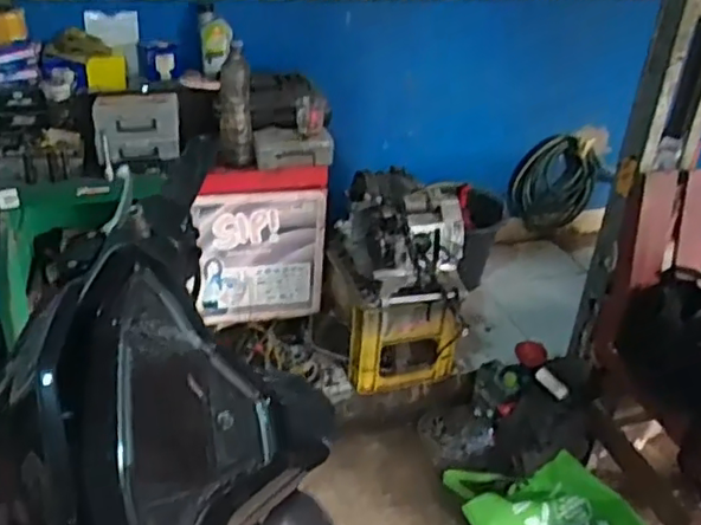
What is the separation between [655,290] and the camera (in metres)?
1.520

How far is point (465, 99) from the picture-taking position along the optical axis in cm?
223.1

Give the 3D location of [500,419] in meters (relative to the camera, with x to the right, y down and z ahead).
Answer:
(0.372, 0.390, 1.797)

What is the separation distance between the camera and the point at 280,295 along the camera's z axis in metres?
1.912

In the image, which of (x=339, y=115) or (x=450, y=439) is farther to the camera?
(x=339, y=115)

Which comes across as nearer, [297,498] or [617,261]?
[297,498]

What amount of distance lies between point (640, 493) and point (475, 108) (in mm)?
1196

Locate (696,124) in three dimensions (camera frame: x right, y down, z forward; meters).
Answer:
(0.706, -0.282, 1.493)

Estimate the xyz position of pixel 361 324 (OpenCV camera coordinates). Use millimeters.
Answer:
(27, 154, 1780)

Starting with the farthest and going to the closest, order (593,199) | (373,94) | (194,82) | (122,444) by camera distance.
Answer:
1. (593,199)
2. (373,94)
3. (194,82)
4. (122,444)

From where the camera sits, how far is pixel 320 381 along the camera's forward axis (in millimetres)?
1864

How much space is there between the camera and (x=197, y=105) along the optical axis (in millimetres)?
1752

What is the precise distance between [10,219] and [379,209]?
865 millimetres

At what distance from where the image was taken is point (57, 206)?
1.670 m

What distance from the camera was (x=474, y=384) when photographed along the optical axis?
6.218 ft

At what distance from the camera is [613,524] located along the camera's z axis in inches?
66.07

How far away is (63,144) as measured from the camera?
166.2cm

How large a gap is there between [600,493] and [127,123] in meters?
1.431

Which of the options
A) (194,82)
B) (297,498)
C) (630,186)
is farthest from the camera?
(194,82)

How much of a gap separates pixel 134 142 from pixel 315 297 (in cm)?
62.7

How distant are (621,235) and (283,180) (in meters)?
0.788

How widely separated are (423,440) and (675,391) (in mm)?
633

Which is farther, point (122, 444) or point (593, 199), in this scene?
point (593, 199)
